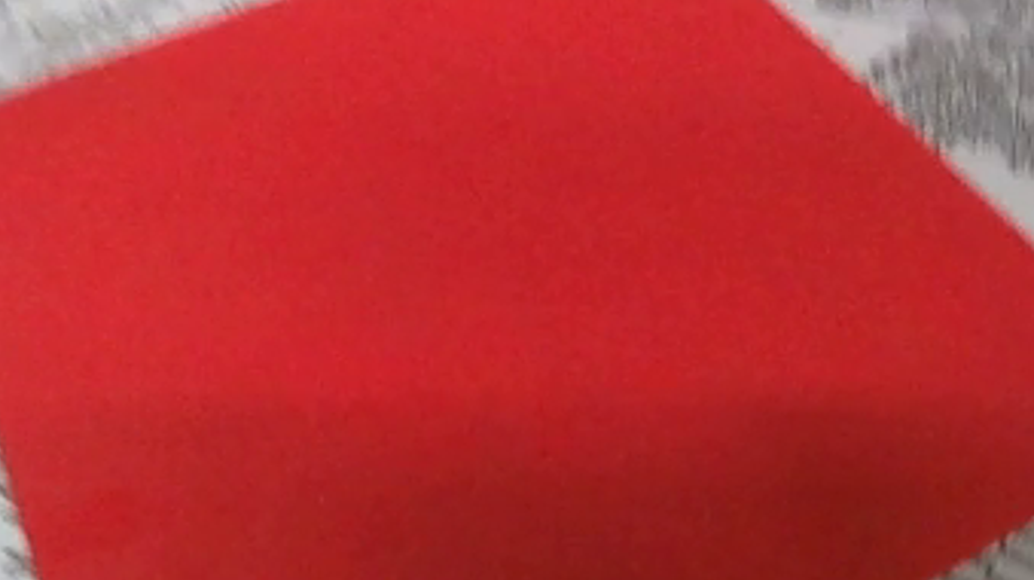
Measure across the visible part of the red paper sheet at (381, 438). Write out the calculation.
Real size ~ 19.4 cm
Endpoints: (38, 565), (994, 214)
Apparent size = sqrt((994 - 38)**2 + (565 - 214)**2) = 1018 px
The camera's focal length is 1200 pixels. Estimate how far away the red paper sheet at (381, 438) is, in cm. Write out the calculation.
Distance from the camera = focal length * real size / apparent size = 1200 * 19.4 / 1018 = 22.9 cm
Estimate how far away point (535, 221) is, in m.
0.247
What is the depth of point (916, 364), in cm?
22.1
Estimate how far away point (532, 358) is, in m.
0.225
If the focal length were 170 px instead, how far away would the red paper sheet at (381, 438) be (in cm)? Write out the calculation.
Distance from the camera = focal length * real size / apparent size = 170 * 19.4 / 1018 = 3.2 cm
